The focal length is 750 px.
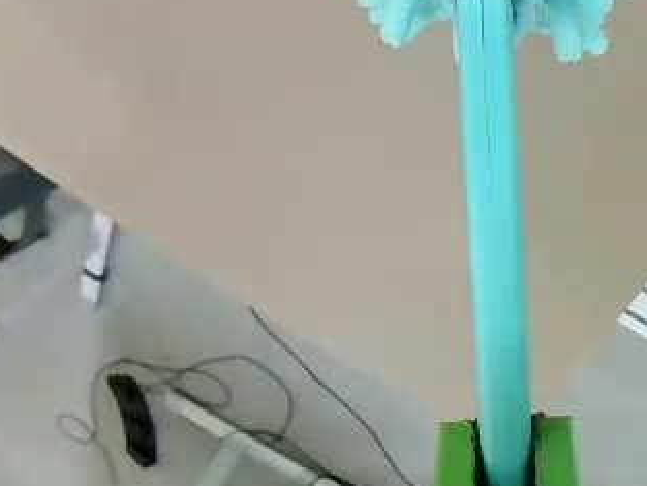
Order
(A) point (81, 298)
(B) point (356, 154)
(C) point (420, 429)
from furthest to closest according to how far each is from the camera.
(A) point (81, 298)
(C) point (420, 429)
(B) point (356, 154)

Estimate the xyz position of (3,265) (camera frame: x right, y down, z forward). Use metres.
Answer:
(-0.995, 0.067, 2.183)

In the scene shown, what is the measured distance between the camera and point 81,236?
1.960 meters

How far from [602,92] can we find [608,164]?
50 millimetres

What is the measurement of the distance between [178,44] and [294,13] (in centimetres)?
10.0

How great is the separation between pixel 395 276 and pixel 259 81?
17.7 cm

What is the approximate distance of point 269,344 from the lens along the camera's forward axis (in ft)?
6.158

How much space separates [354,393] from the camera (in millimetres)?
1851

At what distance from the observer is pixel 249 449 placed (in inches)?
80.01

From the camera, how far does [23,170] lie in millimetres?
1798

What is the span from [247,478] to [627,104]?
1.918 m

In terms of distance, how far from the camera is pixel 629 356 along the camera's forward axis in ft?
4.838

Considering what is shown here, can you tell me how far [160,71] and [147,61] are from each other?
1.3 centimetres

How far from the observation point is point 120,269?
6.453 feet

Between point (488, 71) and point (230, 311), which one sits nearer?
point (488, 71)

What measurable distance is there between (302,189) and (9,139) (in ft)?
0.988

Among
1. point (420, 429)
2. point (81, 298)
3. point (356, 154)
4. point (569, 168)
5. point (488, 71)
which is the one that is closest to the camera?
point (488, 71)

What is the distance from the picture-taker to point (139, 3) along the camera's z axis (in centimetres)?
53.9

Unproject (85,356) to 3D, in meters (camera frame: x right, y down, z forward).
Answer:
(-0.737, 0.340, 2.217)

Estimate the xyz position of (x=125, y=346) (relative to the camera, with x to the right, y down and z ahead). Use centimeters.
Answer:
(-57.9, 29.2, 211.4)

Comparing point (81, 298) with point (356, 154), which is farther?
point (81, 298)

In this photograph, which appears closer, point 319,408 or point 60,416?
point 319,408

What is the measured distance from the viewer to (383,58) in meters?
0.490
